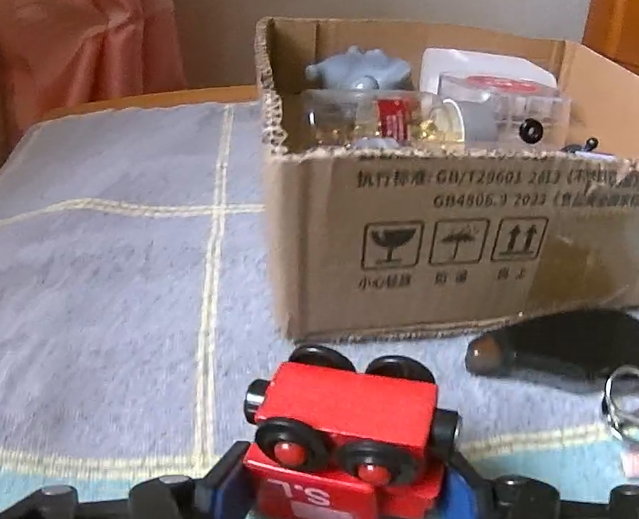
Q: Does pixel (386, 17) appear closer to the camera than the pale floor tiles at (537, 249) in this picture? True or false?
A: no pale floor tiles in this image
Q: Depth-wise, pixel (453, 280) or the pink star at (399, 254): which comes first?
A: not in this picture
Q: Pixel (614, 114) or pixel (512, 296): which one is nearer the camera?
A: pixel (512, 296)
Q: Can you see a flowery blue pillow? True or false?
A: false
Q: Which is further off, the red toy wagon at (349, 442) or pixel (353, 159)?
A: pixel (353, 159)
